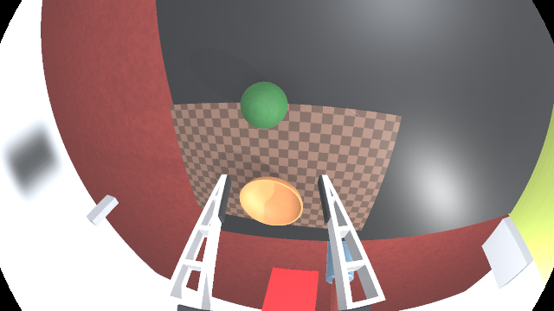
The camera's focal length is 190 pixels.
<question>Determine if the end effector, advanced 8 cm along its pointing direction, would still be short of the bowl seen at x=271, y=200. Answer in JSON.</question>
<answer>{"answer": true}</answer>
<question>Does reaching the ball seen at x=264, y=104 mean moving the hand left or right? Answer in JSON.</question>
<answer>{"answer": "left"}</answer>
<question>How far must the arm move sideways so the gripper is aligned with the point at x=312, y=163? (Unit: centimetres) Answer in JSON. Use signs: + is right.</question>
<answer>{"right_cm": 6.2}</answer>
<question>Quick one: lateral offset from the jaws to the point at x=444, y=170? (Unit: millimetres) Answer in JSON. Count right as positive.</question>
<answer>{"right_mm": 322}</answer>
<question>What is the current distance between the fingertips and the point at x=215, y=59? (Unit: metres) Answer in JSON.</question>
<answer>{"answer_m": 0.218}</answer>
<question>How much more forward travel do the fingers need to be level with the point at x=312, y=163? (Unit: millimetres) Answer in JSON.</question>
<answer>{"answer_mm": 131}</answer>
